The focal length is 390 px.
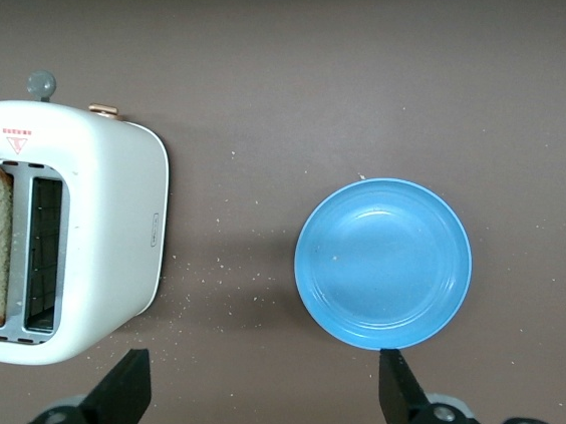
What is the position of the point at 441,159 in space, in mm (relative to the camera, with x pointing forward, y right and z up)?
(448, 184, 61)

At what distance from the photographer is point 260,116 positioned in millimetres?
459

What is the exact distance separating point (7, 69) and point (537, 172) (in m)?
0.645

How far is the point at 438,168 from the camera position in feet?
1.475

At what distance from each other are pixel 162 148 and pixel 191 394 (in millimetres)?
307

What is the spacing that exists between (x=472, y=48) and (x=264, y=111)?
249mm

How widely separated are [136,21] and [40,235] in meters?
0.280

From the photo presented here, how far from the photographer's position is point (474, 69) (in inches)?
17.25

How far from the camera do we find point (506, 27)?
0.432 meters

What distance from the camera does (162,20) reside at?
459mm

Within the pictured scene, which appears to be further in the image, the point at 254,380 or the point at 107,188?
the point at 254,380

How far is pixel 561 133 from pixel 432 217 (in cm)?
17.8

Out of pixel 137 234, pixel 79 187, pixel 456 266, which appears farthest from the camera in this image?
pixel 456 266

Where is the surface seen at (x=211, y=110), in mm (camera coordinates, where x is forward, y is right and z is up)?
(463, -85, 120)

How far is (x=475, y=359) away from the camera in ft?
1.519

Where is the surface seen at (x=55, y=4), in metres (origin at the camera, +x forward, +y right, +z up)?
(0.467, -0.273, 0.249)

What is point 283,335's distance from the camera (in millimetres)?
478

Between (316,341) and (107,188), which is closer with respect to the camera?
(107,188)

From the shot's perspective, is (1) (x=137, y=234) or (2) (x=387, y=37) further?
(2) (x=387, y=37)

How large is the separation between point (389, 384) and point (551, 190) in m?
0.424

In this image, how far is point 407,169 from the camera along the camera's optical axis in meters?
0.452

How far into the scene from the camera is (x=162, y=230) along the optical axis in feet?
1.497

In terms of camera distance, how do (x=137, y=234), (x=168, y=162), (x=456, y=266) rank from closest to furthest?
(x=137, y=234) < (x=456, y=266) < (x=168, y=162)
